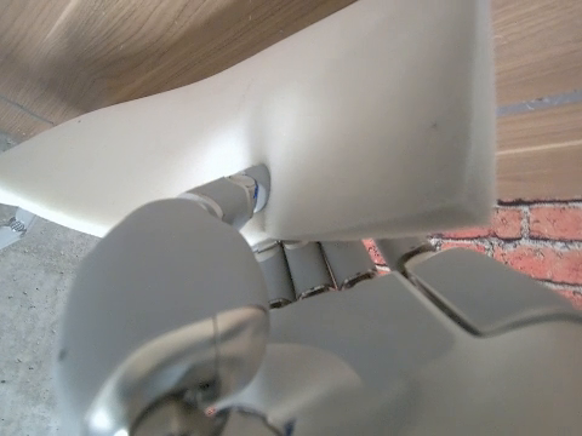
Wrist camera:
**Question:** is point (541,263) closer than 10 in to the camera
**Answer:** no

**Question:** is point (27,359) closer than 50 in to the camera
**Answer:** yes

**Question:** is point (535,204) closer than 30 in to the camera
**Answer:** yes

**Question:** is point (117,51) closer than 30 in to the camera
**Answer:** yes

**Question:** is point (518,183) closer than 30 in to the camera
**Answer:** yes

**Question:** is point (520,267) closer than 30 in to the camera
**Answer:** yes

